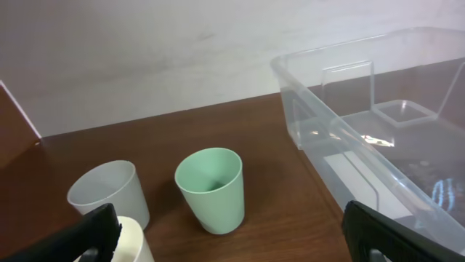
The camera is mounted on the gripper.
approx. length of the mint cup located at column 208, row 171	10.0 centimeters
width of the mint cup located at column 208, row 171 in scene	6.5 centimeters
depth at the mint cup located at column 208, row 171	30.8 centimeters
